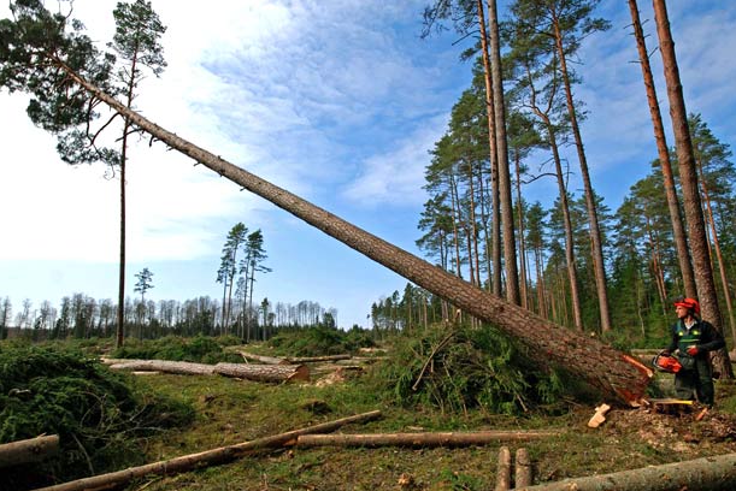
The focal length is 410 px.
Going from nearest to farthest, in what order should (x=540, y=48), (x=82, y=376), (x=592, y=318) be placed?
1. (x=82, y=376)
2. (x=540, y=48)
3. (x=592, y=318)

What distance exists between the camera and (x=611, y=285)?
4027 centimetres

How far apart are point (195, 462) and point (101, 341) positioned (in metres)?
26.8

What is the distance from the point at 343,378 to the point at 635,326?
37.0 meters

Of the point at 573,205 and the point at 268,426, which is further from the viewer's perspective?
the point at 573,205

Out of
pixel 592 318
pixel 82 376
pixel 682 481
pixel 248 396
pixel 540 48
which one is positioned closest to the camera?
pixel 682 481

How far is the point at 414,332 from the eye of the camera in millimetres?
7322

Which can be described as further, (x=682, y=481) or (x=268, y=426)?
(x=268, y=426)

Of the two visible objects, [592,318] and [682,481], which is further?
[592,318]

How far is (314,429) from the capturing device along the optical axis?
16.6 feet

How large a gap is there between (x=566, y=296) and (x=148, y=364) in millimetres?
41288

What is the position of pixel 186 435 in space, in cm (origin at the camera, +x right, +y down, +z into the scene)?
(-239, 250, 539)

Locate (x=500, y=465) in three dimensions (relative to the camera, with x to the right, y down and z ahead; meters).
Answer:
(1.16, 1.92, 3.54)

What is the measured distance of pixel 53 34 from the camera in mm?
10863

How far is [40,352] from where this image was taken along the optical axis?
548 centimetres

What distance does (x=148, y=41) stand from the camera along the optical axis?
16404mm

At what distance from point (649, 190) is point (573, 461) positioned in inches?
1128

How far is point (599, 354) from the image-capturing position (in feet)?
17.9

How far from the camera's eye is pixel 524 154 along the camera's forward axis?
20742 mm

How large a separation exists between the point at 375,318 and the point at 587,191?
55.7 metres

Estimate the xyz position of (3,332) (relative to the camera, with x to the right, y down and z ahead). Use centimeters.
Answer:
(-4643, 1115, 5265)

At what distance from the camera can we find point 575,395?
5958mm

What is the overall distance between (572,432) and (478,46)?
12.4 meters
